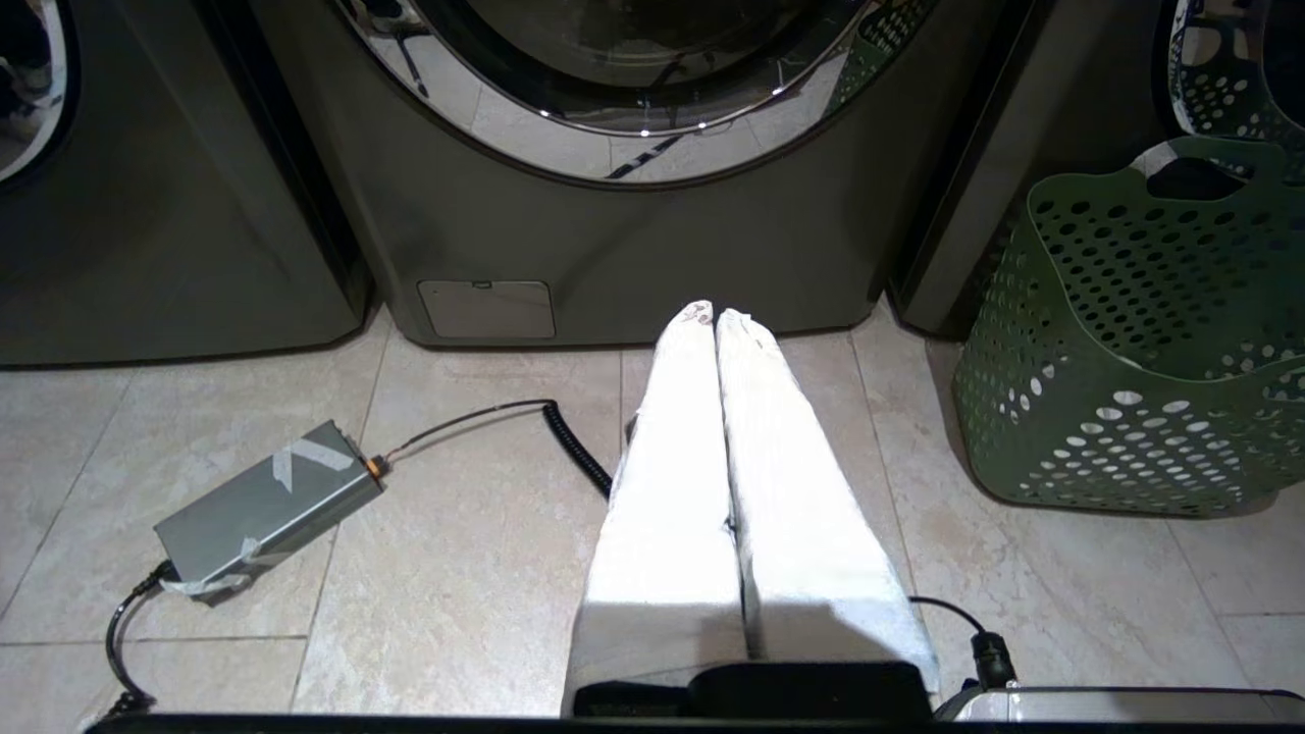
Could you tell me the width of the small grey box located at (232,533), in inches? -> 4.3 in or so.
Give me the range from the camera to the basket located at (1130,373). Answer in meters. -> About 0.561 m from the camera.
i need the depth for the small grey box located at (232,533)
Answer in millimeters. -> Roughly 724 mm.
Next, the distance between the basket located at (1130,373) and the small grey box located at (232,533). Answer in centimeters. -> About 89.1 cm, straight-line.
